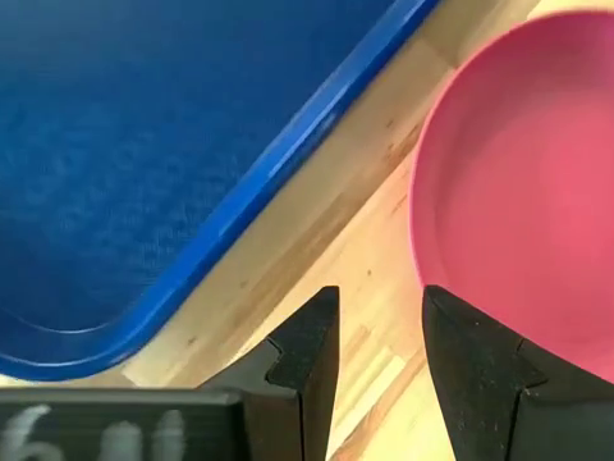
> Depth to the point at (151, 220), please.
roughly 10 in
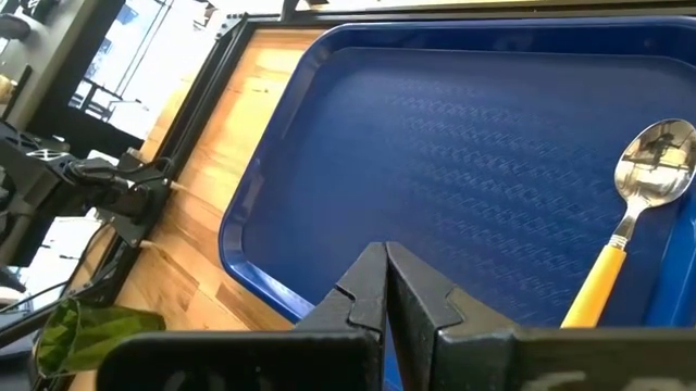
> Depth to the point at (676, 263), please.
roughly 9 in
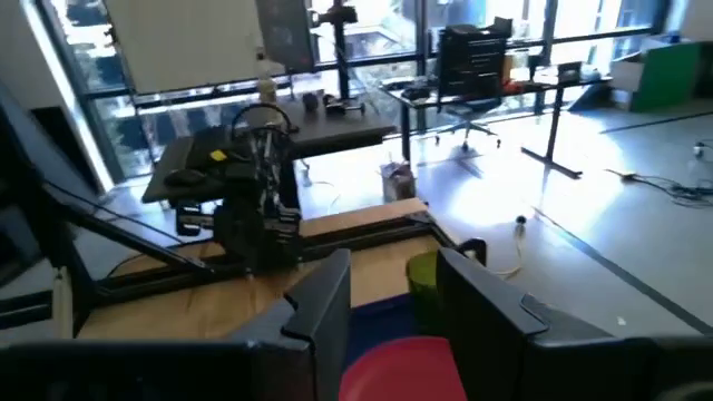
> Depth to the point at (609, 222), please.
roughly 96 in
